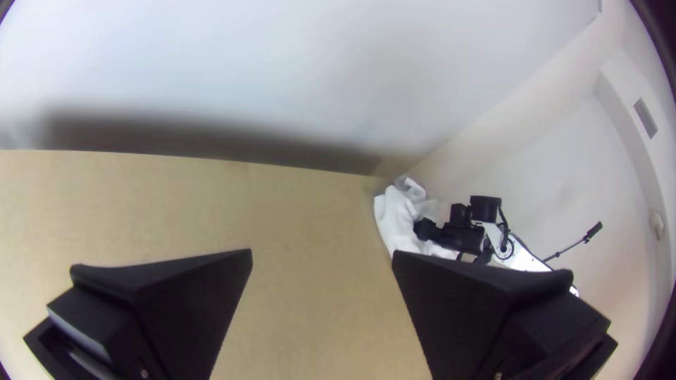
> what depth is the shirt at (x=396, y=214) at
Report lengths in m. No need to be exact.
0.51 metres
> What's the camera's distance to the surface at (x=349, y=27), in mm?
404 millimetres
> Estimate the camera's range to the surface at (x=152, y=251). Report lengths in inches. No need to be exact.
10 inches
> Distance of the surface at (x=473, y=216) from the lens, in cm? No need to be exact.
42 centimetres
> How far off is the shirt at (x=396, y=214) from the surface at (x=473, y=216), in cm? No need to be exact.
17 centimetres
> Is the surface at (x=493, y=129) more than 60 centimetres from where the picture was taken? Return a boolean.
true
